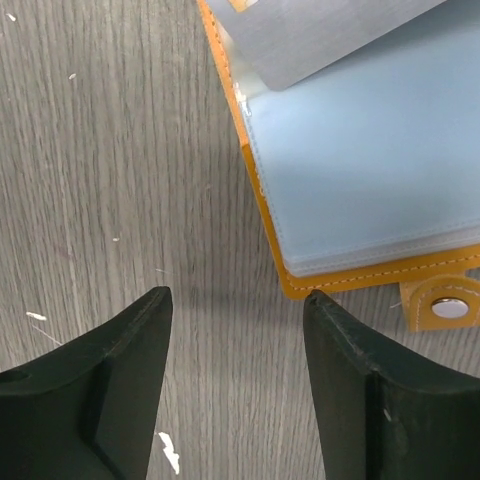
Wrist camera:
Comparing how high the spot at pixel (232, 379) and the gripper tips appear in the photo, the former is lower.
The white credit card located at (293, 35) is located 0.08 m from the end effector's fingertips.
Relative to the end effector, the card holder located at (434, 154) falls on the right.
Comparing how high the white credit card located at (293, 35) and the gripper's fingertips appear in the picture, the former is higher.
